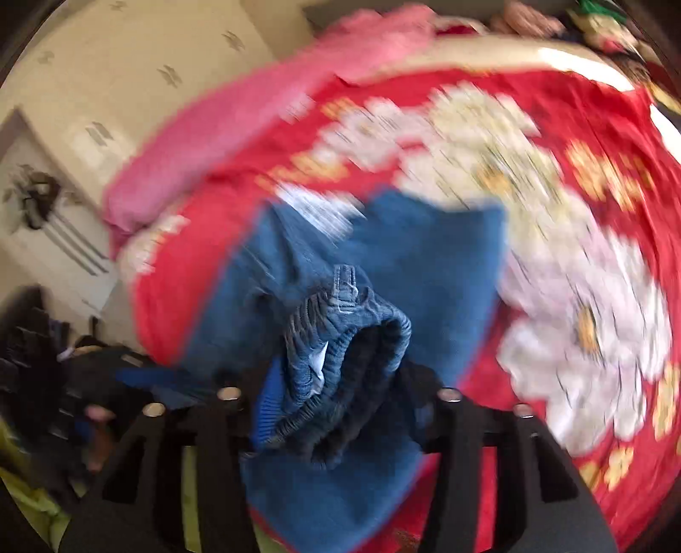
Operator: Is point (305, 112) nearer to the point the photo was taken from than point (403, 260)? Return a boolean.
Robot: false
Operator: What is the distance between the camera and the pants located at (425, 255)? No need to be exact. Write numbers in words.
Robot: one hundred fifty-three millimetres
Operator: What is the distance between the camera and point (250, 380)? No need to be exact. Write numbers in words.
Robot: eighty-six millimetres
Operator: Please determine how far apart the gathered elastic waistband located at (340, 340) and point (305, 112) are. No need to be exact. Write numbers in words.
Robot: six hundred thirty-four millimetres
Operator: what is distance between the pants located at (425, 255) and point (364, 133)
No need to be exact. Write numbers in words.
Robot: two hundred forty-two millimetres
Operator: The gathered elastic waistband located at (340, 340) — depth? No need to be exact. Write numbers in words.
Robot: one hundred eight millimetres
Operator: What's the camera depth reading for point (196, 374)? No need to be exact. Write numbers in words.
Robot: one hundred fifty-three millimetres
